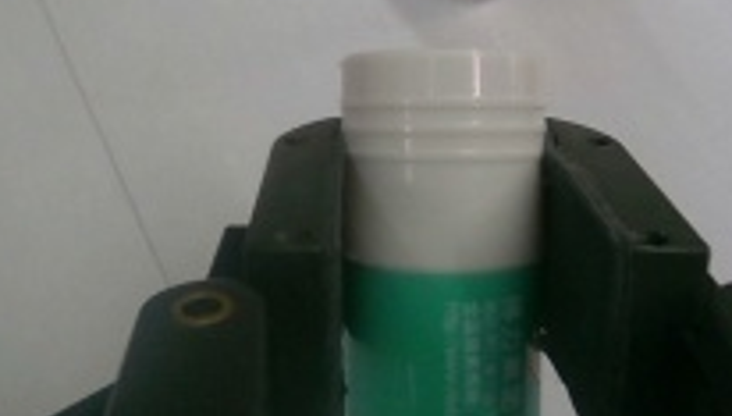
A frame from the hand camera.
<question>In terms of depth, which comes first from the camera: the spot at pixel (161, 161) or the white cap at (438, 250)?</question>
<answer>white cap at (438, 250)</answer>
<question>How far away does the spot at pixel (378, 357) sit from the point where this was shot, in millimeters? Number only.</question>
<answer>93</answer>
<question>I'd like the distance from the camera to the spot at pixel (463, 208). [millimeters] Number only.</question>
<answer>90</answer>
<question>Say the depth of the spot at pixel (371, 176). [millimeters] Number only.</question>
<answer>93</answer>
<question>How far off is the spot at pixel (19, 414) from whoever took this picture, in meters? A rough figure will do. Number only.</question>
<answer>0.18</answer>
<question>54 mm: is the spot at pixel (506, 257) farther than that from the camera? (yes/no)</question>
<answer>yes</answer>
